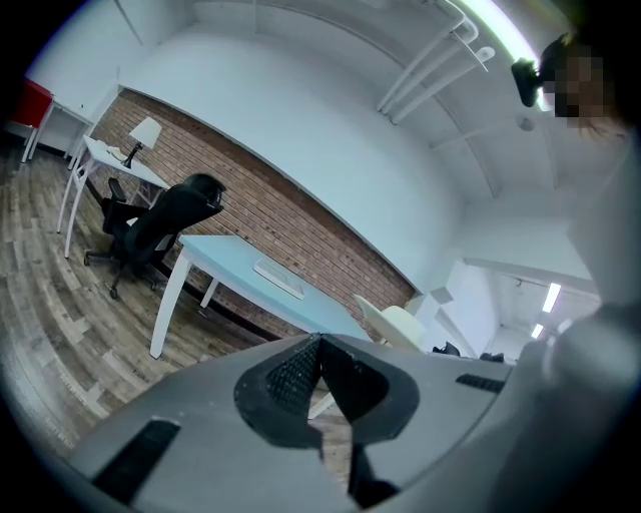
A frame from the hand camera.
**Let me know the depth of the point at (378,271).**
Approximately 170.3 centimetres.

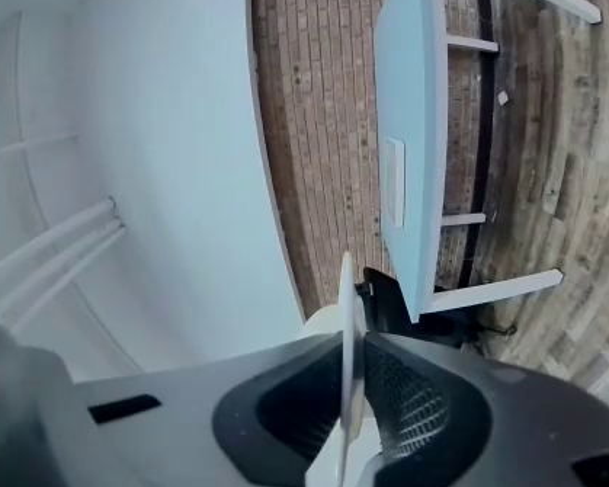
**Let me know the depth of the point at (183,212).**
Approximately 154.2 centimetres.

